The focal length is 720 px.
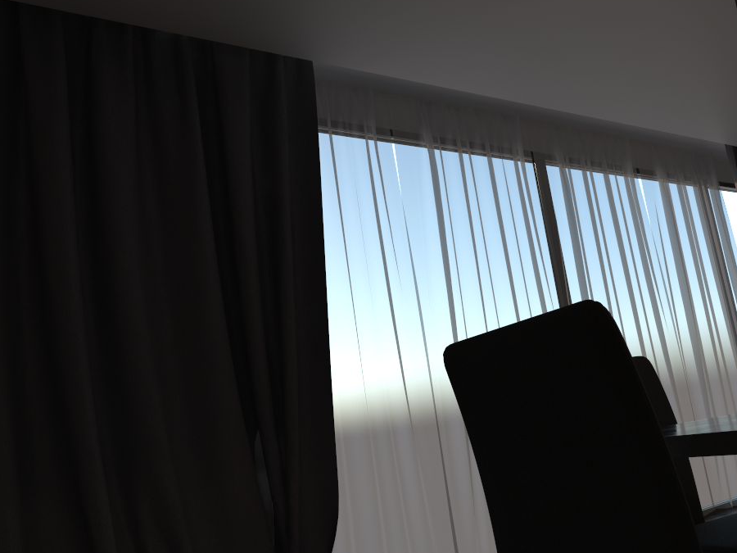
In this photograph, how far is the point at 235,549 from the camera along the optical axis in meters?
2.83

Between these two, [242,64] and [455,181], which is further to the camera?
[455,181]

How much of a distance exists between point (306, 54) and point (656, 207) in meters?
3.18

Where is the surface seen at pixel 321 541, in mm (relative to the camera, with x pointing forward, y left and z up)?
(3021, 196, -1106)

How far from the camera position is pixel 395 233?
383cm

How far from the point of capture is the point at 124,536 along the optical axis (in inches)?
103

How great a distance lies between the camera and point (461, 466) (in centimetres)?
364

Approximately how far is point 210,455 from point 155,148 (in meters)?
1.28

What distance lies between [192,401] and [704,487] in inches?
139

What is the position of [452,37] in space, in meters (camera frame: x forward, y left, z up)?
(3.17, -0.37, 1.06)

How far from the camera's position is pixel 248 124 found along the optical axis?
10.7 ft

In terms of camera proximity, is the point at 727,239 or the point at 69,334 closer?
the point at 69,334

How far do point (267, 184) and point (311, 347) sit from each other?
0.77m

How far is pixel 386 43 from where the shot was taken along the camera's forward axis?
316 cm

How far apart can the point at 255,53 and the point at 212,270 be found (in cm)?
112

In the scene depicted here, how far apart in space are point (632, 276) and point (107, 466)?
354 centimetres

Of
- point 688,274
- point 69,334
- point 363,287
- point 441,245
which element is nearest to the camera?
point 69,334

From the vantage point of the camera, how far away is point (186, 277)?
2976 millimetres

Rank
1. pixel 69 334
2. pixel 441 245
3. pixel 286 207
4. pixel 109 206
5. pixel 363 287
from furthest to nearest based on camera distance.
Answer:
pixel 441 245, pixel 363 287, pixel 286 207, pixel 109 206, pixel 69 334

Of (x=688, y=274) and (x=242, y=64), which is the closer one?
(x=242, y=64)

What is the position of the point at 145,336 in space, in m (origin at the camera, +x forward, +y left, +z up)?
(2.80, 0.84, -0.23)

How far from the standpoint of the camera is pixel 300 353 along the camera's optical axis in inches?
127

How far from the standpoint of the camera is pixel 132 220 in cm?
288
